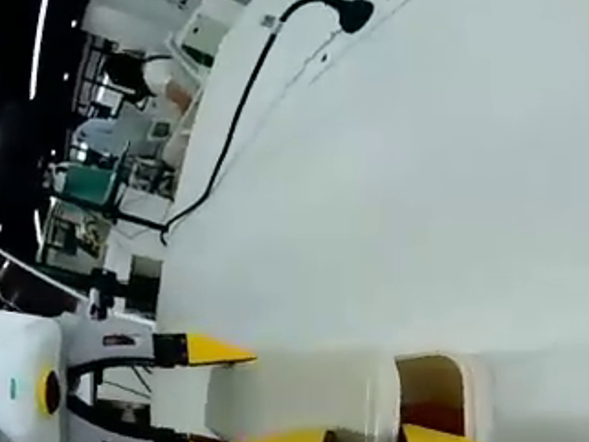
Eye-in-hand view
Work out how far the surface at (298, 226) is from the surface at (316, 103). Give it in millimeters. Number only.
121
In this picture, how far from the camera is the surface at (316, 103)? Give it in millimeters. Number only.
346
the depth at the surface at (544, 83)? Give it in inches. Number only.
5.9
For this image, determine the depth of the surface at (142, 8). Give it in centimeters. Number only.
500.7
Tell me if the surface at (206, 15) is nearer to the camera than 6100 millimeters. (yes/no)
yes
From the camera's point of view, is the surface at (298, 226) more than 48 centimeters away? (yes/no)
no
